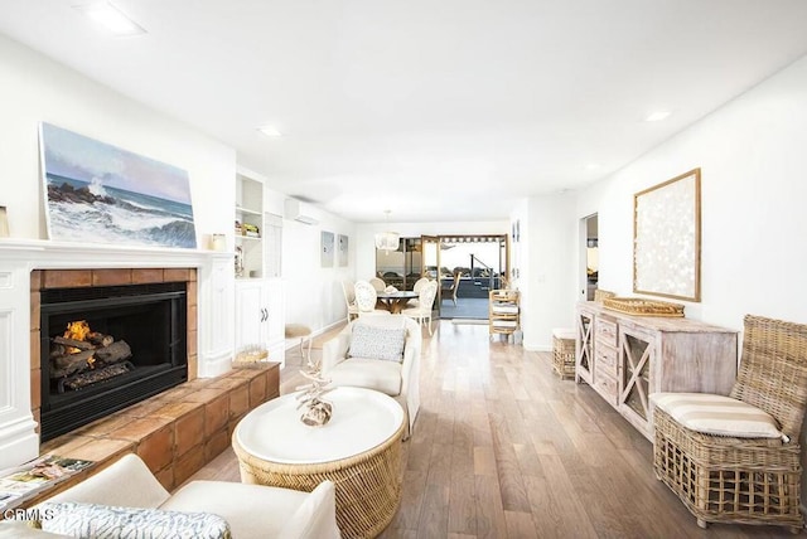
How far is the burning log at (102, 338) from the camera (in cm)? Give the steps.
Edges: (87, 336), (113, 342)
Real size ≈ 18.4 cm
Apparent size = √((113 - 87)² + (342 - 336)²) = 27 px
Focal length ≈ 370 px
Distance from the camera = focal length · real size / apparent size = 370 · 18.4 / 27 = 252.1 cm
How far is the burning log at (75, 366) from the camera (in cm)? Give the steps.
Edges: (50, 368), (92, 358)
Real size ≈ 26.2 cm
Apparent size = √((92 - 50)² + (368 - 358)²) = 43 px
Distance from the camera = focal length · real size / apparent size = 370 · 26.2 / 43 = 225.4 cm
